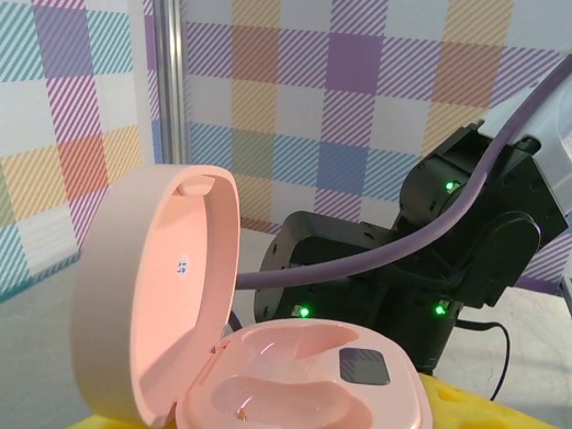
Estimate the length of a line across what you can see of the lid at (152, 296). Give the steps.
Actual size ≈ 3.9 cm
Endpoints: (134, 422), (172, 166)
Size in the image = √((172 − 134)² + (422 − 166)²) = 259 px
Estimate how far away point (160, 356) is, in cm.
8.0
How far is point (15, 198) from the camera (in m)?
0.57
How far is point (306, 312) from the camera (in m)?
0.23
